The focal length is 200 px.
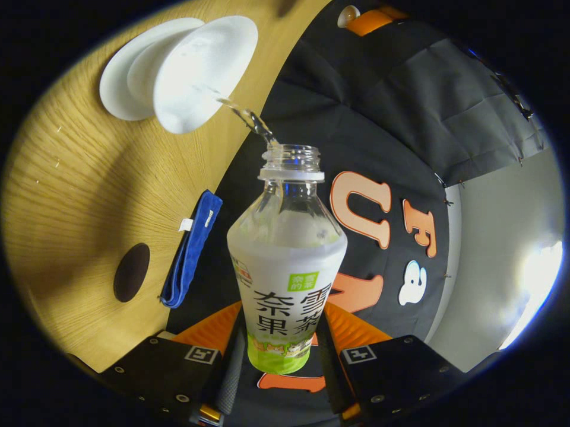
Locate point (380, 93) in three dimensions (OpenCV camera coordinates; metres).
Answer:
(0.415, -0.584, 0.582)

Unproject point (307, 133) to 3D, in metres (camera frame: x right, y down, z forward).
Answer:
(0.078, -0.311, 0.597)

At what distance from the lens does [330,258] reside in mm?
67

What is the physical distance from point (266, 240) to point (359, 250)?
58.3 cm

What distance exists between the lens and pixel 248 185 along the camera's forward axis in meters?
0.544

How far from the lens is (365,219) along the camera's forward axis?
0.616 metres

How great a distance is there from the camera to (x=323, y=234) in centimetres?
7.0

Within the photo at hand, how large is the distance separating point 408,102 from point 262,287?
0.978m

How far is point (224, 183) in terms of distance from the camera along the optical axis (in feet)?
1.731

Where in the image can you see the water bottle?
(287, 261)

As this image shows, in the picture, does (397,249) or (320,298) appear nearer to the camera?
(320,298)

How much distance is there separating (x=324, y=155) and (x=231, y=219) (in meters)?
0.381

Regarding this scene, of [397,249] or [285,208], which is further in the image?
[397,249]

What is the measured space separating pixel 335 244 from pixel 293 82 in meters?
0.763

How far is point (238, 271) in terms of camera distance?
0.074m

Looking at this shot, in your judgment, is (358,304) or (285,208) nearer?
(285,208)

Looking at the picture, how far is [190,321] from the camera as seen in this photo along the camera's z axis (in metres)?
0.387

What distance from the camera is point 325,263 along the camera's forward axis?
66mm
